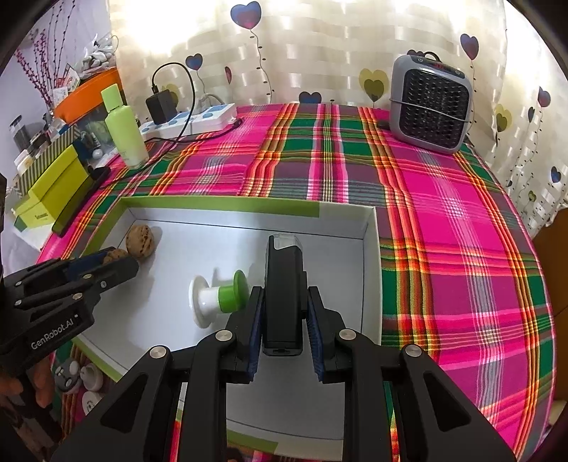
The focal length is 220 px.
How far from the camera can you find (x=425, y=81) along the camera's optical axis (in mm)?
168

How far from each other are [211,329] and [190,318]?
1.8 cm

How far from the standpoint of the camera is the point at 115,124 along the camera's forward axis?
0.22 metres

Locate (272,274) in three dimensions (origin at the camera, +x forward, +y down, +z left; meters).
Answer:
(0.111, 0.018, 0.005)

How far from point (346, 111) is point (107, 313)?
0.44 metres

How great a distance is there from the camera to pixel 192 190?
0.732 ft

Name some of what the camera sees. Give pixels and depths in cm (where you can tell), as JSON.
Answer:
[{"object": "yellow box", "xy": [53, 188]}, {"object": "grey heater", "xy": [430, 105], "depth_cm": 18.9}]

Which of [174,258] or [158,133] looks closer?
[174,258]

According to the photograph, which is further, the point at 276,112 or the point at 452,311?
the point at 276,112

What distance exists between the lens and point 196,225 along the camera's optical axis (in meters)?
0.19

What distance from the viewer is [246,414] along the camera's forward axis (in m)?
0.10

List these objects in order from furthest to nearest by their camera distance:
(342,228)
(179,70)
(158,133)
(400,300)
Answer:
1. (179,70)
2. (158,133)
3. (342,228)
4. (400,300)

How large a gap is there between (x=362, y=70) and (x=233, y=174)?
0.35 meters

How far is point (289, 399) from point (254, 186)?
0.612 feet

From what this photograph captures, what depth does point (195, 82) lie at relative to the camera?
1.299ft

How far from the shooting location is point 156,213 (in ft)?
0.61

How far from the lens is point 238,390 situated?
0.10m

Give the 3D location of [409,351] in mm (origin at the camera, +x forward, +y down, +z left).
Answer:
(62, 41, -46)
